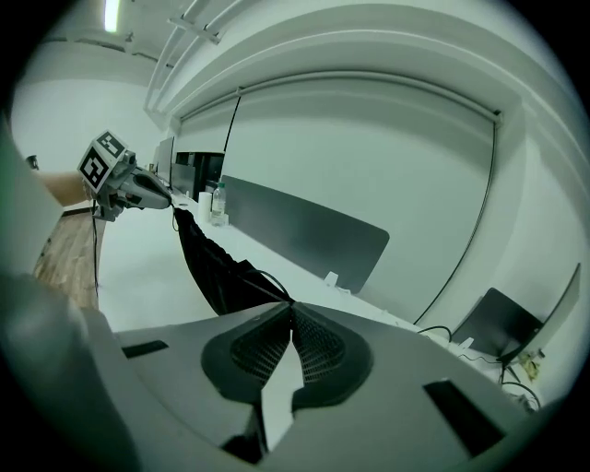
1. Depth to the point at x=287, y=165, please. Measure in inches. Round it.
The depth is 30in.
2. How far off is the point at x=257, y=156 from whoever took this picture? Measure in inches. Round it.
It's about 34in away.
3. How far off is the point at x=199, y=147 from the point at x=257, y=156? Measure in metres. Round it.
I'd say 1.09m.
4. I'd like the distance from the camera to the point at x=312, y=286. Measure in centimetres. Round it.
Its depth is about 46cm.
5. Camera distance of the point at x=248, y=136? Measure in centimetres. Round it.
Its depth is about 88cm.
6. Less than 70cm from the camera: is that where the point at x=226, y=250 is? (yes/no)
Yes.
